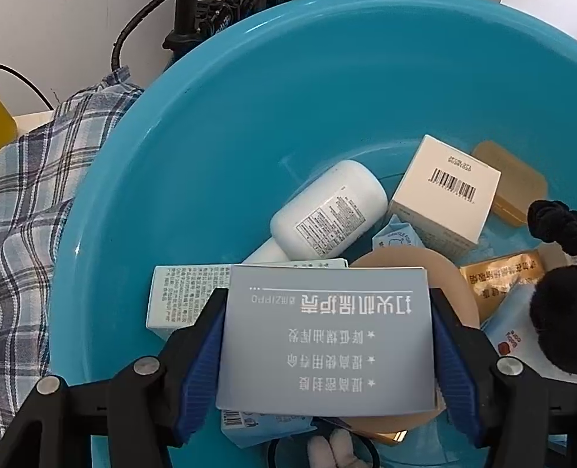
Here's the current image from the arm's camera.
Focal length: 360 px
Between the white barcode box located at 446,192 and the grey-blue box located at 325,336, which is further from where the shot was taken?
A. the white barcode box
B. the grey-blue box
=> A.
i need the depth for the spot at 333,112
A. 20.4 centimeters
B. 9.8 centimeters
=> A.
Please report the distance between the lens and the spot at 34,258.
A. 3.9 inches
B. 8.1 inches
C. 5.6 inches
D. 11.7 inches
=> B.
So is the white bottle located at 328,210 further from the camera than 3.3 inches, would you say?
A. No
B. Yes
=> B.
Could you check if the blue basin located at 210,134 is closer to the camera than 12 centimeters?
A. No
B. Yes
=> A.
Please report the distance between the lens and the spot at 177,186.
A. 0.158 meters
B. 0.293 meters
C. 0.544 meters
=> A.
